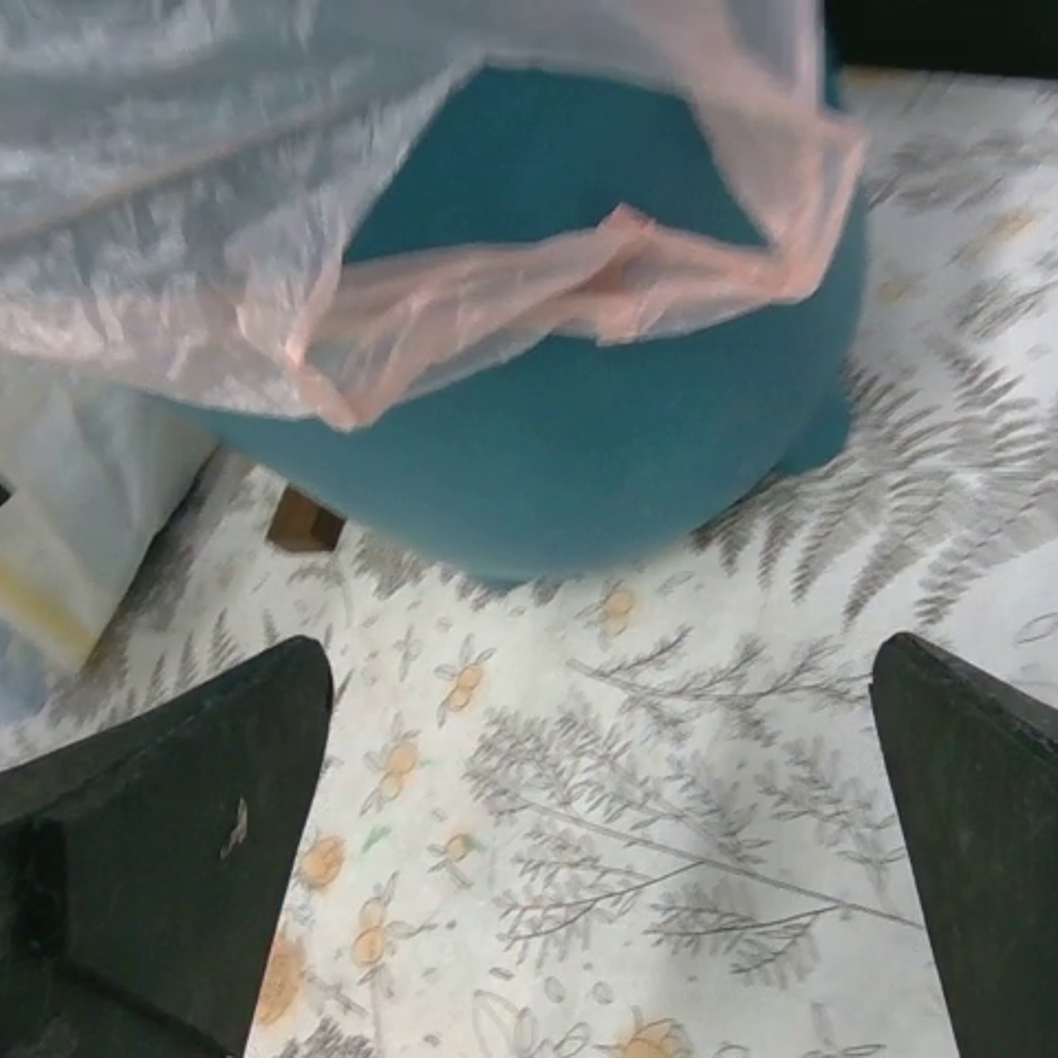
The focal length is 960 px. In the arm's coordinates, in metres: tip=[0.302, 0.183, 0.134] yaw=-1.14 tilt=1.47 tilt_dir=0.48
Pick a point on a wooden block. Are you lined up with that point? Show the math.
Wooden block: pixel (305, 527)
Spot straight below the gripper: (847, 853)
Offset right in the image ≈ -0.205 m
Offset up in the image ≈ 0.159 m
Image right, in the arm's axes = (cos(yaw), sin(yaw)) = (cos(-1.14), sin(-1.14)) = (0.418, -0.909)
Image up, in the arm's axes = (-sin(yaw), cos(yaw)) = (0.909, 0.418)
Move = offset right × image right + offset up × image up = -0.205 × (0.418, -0.909) + 0.159 × (0.909, 0.418) = (0.059, 0.253) m
Goal = tip + move = (0.302, 0.183) + (0.059, 0.253) = (0.361, 0.436) m
Length of the move = √(0.059² + 0.253²) = 0.260 m
Lined up (within 0.02 m)? 0.260 ≥ 0.02, so no
